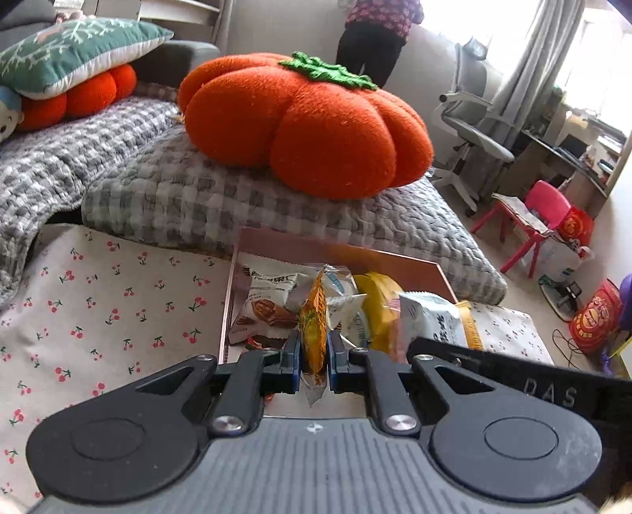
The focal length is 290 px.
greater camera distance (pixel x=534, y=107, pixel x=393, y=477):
pixel x=534, y=107
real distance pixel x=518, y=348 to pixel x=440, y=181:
154.4 cm
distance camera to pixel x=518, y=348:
35.6 cm
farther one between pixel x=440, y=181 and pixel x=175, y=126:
pixel x=440, y=181
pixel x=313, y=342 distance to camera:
11.9 cm
